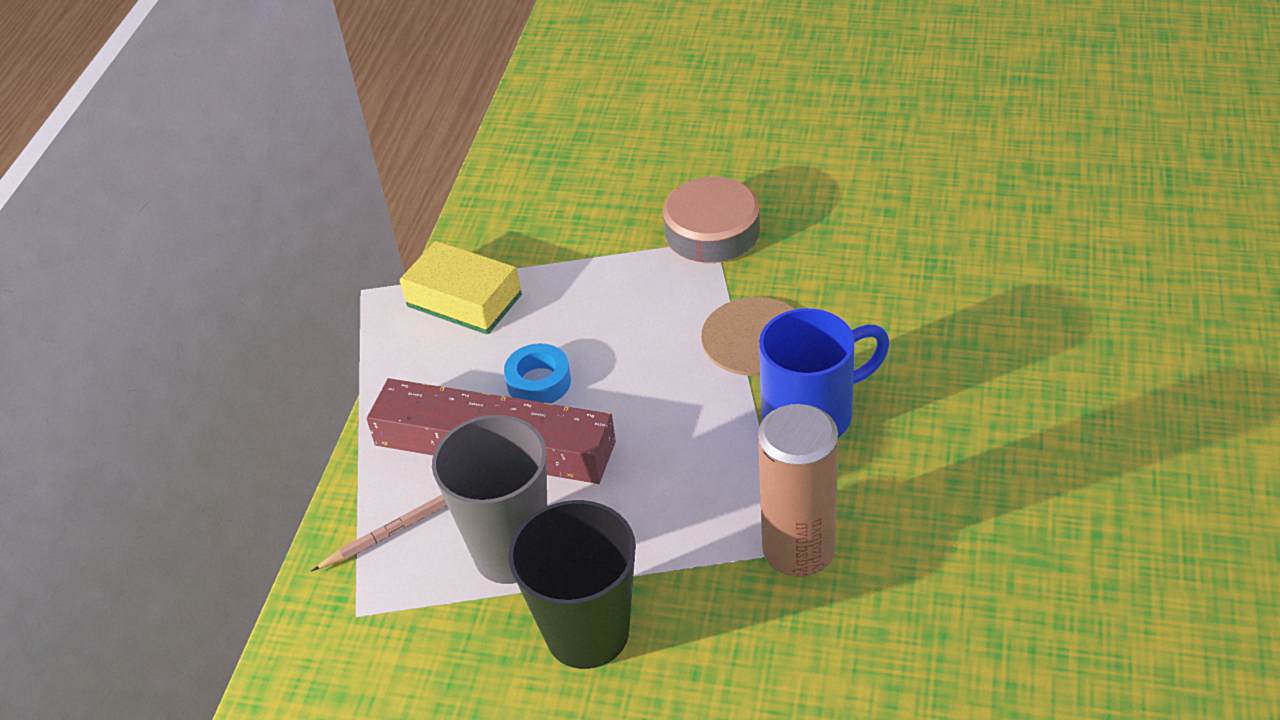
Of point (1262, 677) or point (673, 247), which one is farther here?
point (673, 247)

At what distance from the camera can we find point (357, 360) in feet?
6.75

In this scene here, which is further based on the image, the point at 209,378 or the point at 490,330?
the point at 209,378

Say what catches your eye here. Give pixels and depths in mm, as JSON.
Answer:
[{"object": "pencil", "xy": [384, 532], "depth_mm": 1131}, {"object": "mug", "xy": [813, 352], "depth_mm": 1189}]

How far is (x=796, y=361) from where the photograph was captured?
3.927 ft

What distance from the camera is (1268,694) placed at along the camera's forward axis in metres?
0.99

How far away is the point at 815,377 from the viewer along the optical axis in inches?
43.76

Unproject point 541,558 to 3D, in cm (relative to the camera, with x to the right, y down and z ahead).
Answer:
(-6.8, 13.7, 103.9)

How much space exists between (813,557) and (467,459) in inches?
10.09

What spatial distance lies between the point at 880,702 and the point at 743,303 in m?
0.39

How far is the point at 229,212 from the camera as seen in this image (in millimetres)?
1658

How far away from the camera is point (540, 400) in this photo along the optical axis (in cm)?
121.5

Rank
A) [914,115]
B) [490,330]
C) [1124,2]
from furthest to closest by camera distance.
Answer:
[1124,2] → [914,115] → [490,330]

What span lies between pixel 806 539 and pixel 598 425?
197 millimetres

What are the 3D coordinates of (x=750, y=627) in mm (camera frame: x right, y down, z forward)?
(78, 188, 1058)

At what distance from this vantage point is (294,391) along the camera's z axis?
6.128 feet

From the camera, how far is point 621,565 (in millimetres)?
1037

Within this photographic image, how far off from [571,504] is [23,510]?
590 mm
